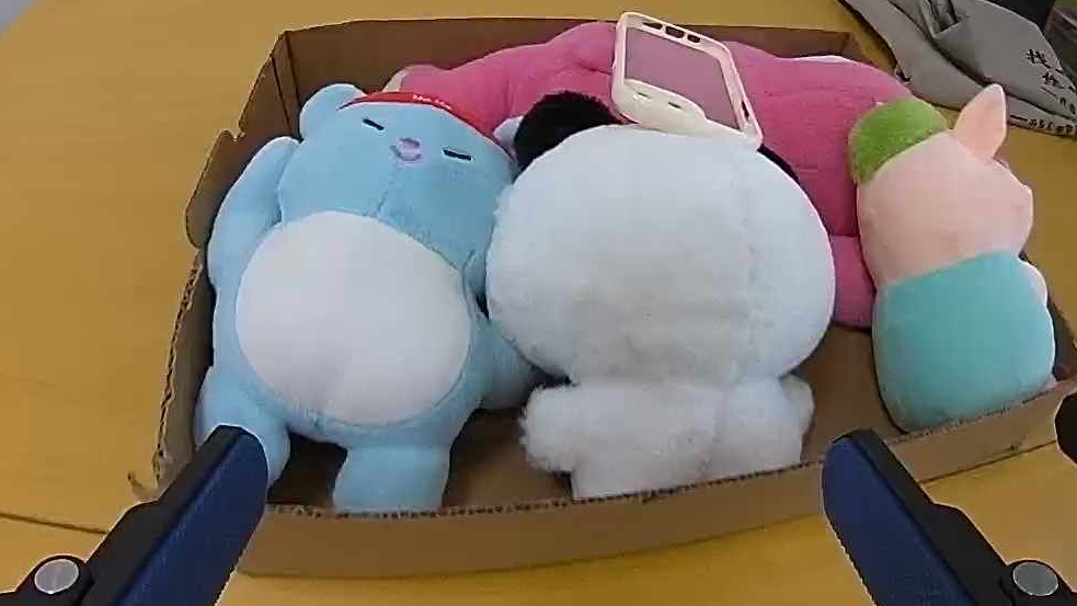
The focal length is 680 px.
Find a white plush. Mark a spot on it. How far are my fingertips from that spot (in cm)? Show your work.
Where the fingertips would meet: pixel (544, 412), depth: about 13.1 cm
White plush: pixel (654, 281), depth: about 24.5 cm
Ahead = object depth - fingertip depth = 24.5 - 13.1 = 11.4 cm
Right of the fingertips: about 4.0 cm
Down from the fingertips: about -1.8 cm
Distance = sqrt(ahead^2 + right^2 + down^2) = sqrt(11.4^2 + 4.0^2 + (-1.8)^2) = 12.2 cm
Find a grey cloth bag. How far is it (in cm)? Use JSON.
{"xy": [972, 39], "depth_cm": 61.3}
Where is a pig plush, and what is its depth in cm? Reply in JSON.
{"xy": [950, 248], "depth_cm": 29.2}
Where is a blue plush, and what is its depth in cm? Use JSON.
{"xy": [358, 270], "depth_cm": 25.7}
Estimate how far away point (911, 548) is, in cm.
7.7
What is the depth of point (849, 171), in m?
0.350
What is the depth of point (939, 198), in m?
0.299
